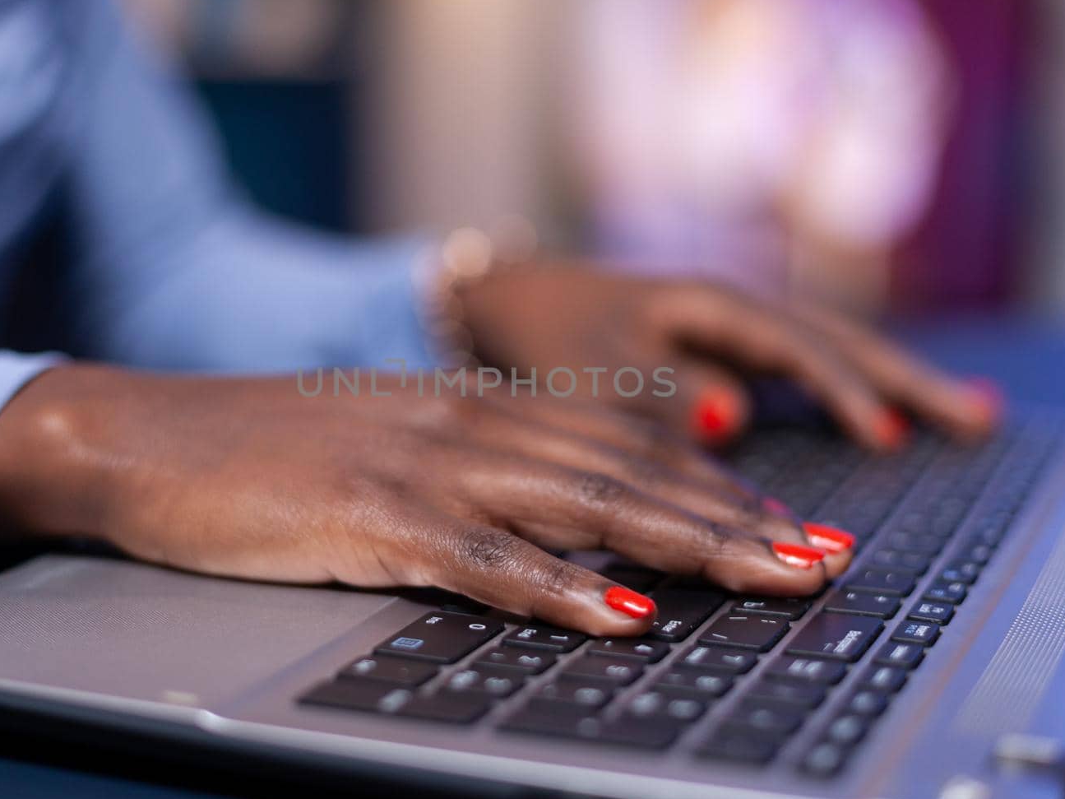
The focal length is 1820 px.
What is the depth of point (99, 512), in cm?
45.8
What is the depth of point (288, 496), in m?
0.449
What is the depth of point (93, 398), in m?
0.469
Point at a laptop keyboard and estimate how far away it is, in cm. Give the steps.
Position in the image: (726, 634)
Edges: (305, 703), (1031, 487)
Apparent size = √((1031 - 305)² + (703 - 487)²) = 757 px
True size ≈ 16.7 cm
Depth = focal length · true size / apparent size = 1820 · 16.7 / 757 = 40.2 cm
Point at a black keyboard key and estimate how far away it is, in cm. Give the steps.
Position in the image: (595, 728)
Edges: (505, 720), (676, 736)
Apparent size = √((676 - 505)² + (736 - 720)²) = 172 px
True size ≈ 3.4 cm
Depth = focal length · true size / apparent size = 1820 · 3.4 / 172 = 36.0 cm
